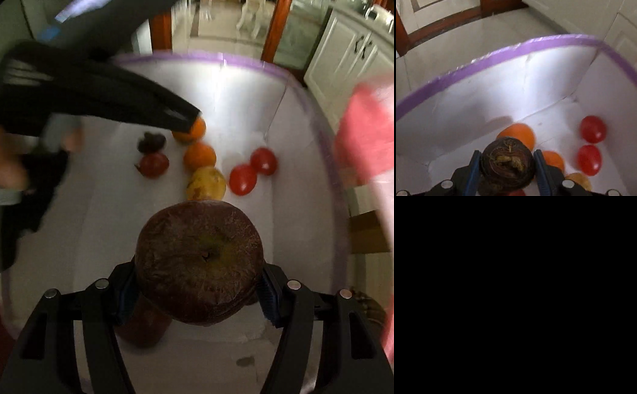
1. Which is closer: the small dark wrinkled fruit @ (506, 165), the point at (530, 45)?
small dark wrinkled fruit @ (506, 165)
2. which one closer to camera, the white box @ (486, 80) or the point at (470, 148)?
white box @ (486, 80)
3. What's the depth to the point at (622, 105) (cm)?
15.1
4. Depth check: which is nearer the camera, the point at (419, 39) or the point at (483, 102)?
point at (483, 102)
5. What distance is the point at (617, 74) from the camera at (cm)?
14.2
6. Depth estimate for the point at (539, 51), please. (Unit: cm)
13.1
